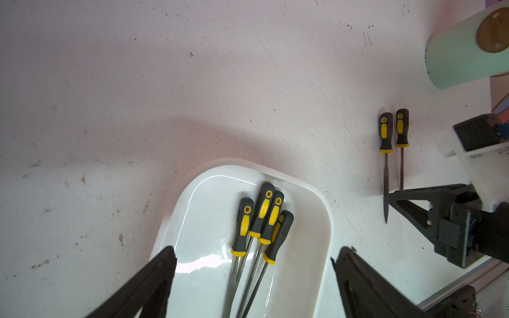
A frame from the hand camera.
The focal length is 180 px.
Operator: Quick one: fingertip distance to the black-and-yellow handle at (285,221) (mm)?
Robot: Around 127 mm.
